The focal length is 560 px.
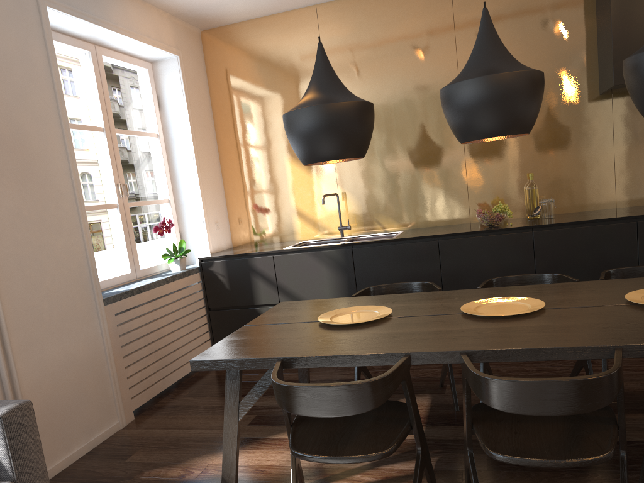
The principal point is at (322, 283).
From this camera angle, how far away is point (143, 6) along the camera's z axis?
13.2 ft

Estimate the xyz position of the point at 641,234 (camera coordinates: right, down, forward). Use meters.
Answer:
(2.05, -0.31, 3.57)

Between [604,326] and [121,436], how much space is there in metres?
2.69

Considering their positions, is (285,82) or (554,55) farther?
(285,82)

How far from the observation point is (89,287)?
3.28 metres

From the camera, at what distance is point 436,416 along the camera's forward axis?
10.0ft

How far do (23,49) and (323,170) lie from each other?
245 cm

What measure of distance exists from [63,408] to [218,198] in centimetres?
245

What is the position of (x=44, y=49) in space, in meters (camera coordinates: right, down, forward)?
(-1.53, -1.30, 3.08)

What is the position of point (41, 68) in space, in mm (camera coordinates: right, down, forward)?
(-1536, -1176, 3042)

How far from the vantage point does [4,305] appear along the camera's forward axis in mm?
2702

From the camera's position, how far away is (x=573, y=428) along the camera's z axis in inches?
73.8

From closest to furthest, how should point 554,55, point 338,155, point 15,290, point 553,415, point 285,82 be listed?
1. point 553,415
2. point 338,155
3. point 15,290
4. point 554,55
5. point 285,82

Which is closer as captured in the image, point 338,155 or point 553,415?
point 553,415

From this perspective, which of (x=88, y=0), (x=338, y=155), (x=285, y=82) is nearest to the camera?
(x=338, y=155)

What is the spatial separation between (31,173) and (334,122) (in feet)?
5.57

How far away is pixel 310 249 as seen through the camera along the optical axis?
4.23 m

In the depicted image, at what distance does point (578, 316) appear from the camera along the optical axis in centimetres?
219

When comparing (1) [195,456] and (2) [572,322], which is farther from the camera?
(1) [195,456]

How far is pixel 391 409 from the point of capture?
7.22 ft

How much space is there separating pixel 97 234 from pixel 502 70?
157 feet

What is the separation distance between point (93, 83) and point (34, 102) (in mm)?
12302

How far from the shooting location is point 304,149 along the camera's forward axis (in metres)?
2.40
